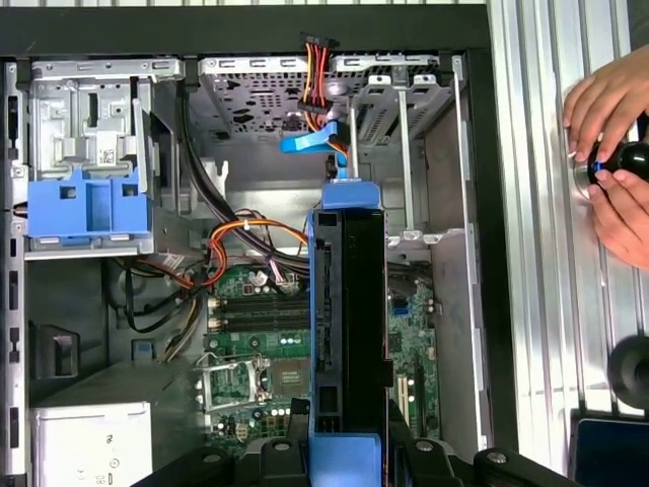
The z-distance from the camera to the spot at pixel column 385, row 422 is 0.13 metres.
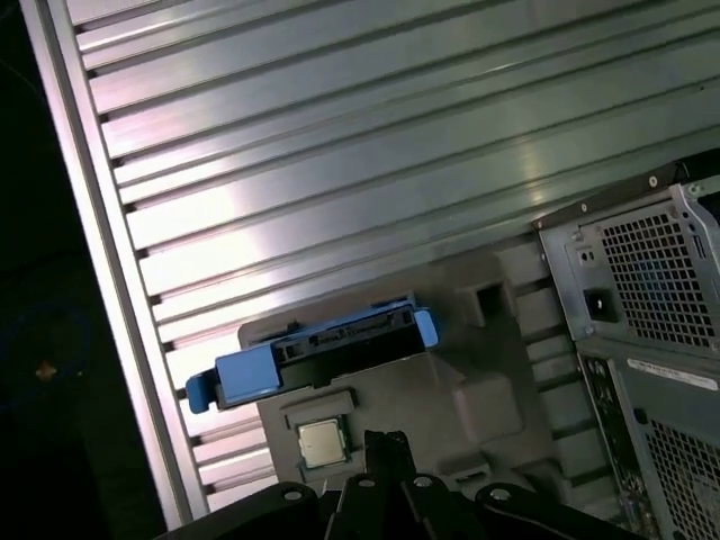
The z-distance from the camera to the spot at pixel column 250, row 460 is 0.36 metres.
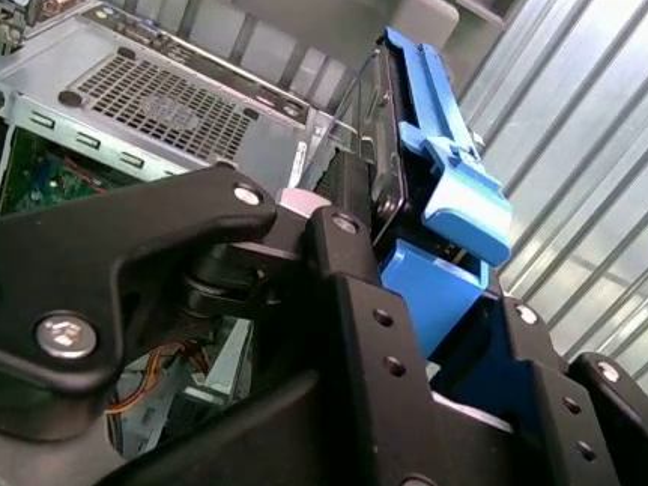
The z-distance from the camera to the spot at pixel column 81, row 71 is 0.33 metres.
